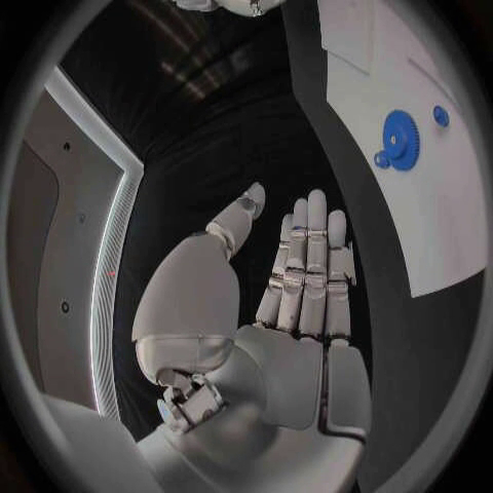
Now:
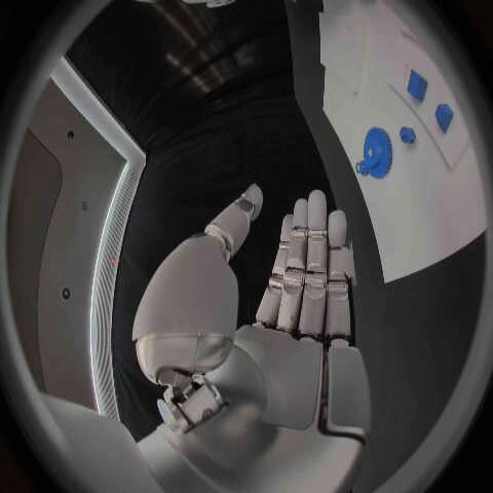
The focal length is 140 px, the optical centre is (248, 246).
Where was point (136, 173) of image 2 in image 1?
[133, 183]
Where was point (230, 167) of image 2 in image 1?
[229, 172]
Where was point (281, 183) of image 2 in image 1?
[284, 185]
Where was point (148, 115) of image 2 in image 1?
[144, 124]
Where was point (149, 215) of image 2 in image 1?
[148, 225]
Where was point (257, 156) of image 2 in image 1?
[257, 158]
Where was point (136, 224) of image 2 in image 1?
[135, 235]
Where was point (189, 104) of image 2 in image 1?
[185, 110]
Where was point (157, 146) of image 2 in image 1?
[155, 155]
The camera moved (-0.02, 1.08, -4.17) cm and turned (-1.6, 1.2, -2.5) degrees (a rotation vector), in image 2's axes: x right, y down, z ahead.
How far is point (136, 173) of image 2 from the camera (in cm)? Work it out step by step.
Same point in image 1: (133, 183)
Lens distortion: too large to triangulate
Depth ≈ 123.8 cm
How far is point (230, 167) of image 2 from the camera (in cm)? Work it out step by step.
Same point in image 1: (229, 172)
Lens distortion: too large to triangulate
Depth ≈ 84.9 cm
